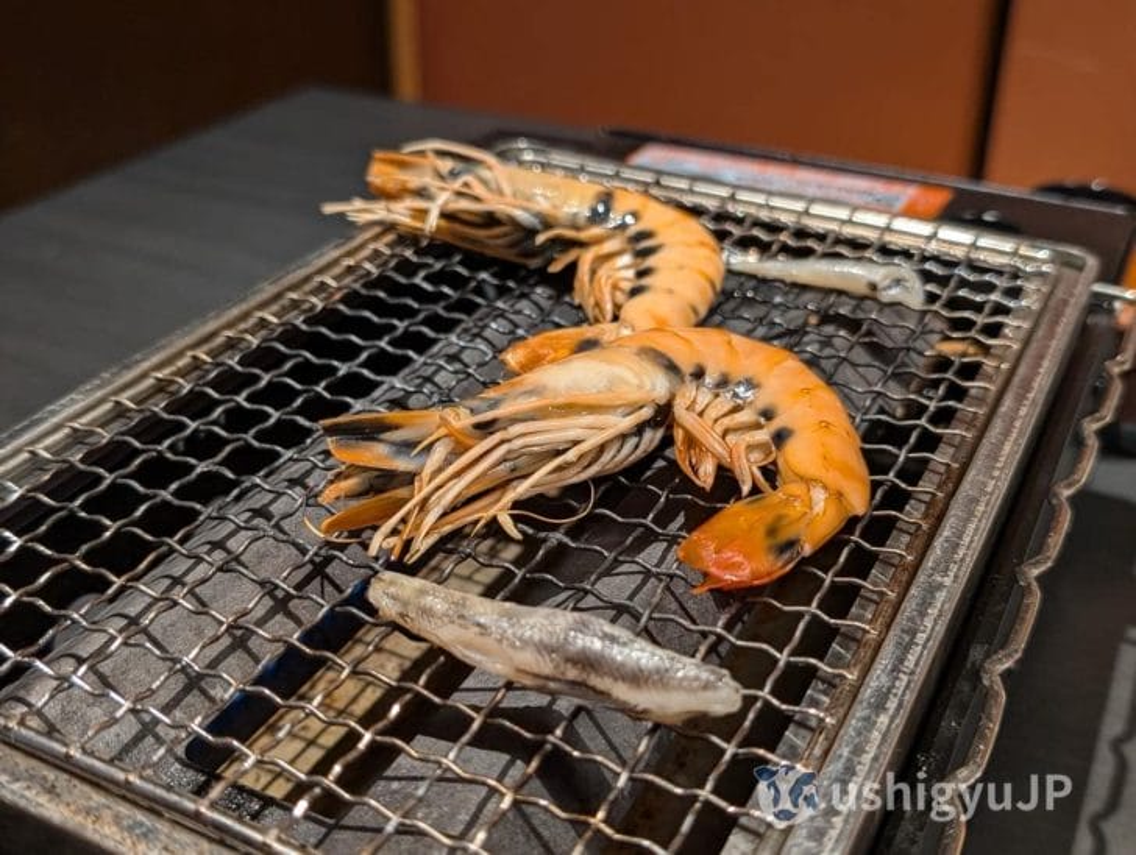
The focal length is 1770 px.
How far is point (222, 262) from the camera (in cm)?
55.2
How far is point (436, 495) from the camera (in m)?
0.391
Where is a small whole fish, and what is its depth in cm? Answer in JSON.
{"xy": [557, 652], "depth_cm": 34.9}
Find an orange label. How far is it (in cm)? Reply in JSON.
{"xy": [793, 180], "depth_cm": 54.1}
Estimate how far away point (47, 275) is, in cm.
54.3
